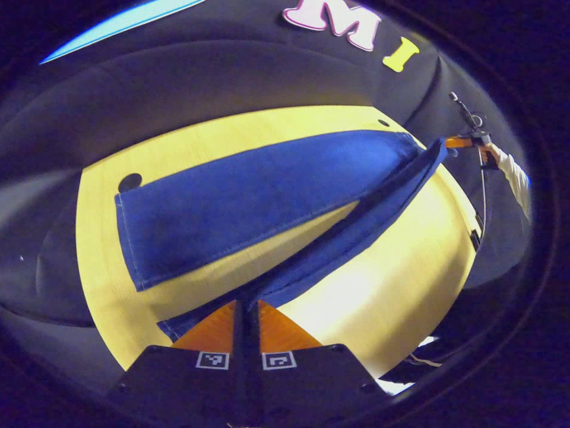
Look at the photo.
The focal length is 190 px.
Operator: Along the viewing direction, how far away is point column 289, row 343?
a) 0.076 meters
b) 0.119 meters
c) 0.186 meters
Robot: a)
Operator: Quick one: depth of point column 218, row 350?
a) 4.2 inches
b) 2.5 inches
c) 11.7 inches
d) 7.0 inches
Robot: b)
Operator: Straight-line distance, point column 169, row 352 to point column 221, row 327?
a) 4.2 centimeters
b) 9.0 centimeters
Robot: a)
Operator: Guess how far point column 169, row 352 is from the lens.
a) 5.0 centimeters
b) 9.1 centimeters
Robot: a)
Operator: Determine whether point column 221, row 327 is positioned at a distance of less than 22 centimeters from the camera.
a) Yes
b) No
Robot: a)
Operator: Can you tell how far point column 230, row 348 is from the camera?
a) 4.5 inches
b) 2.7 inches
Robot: b)
